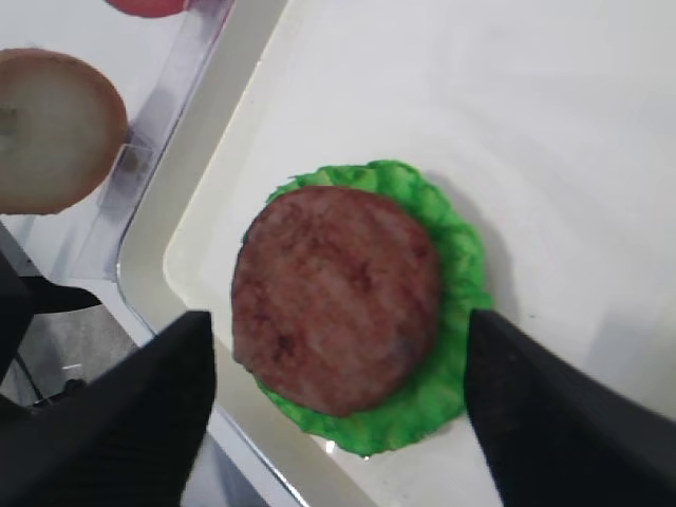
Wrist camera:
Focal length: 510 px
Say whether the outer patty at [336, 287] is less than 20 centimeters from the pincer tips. yes
